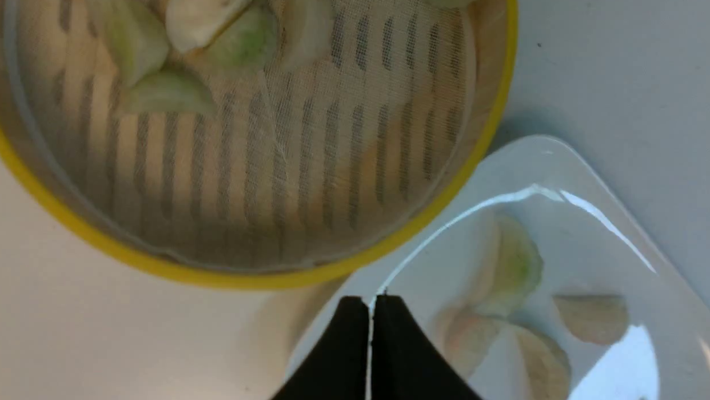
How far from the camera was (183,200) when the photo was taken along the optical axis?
0.267 m

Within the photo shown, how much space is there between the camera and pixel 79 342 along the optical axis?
0.918ft

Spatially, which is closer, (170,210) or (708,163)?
(170,210)

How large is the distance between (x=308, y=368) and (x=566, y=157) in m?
0.275

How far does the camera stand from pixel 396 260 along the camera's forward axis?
29.8cm

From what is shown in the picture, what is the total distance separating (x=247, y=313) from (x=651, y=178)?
0.911ft

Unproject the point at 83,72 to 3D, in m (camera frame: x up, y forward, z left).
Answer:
(0.064, 0.263, 0.137)

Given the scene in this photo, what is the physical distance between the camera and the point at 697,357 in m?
0.335

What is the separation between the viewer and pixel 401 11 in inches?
11.76

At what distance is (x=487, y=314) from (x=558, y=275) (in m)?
0.055

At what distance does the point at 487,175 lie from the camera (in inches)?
12.05

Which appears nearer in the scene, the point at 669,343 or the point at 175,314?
the point at 175,314

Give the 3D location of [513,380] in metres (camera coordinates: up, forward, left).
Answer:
(-0.110, 0.313, -0.096)

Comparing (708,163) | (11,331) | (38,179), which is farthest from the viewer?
(708,163)

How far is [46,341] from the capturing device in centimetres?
27.7

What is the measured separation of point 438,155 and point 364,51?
0.073 m

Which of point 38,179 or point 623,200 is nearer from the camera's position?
point 38,179

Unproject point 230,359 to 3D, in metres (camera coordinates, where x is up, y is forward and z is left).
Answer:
(-0.090, 0.292, 0.070)

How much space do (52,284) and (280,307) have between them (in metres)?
0.122

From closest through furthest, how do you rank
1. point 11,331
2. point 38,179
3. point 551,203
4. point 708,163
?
point 38,179 < point 11,331 < point 551,203 < point 708,163

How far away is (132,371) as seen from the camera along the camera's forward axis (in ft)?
0.928

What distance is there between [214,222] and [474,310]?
0.160 metres

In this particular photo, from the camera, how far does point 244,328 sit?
0.965ft
